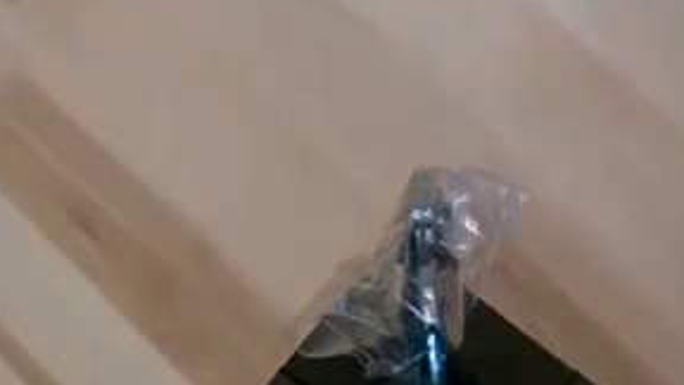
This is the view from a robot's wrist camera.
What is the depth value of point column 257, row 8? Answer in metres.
0.272 metres from the camera.
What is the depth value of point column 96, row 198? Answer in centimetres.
27.7 centimetres or so.
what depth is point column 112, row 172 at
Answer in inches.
Point column 112, row 172 sits about 10.9 inches away.
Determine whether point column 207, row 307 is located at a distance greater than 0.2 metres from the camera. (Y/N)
Y
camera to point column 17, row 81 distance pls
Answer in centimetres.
It's about 28.3 centimetres away.
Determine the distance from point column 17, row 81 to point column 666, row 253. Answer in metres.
I'd say 0.234 metres.
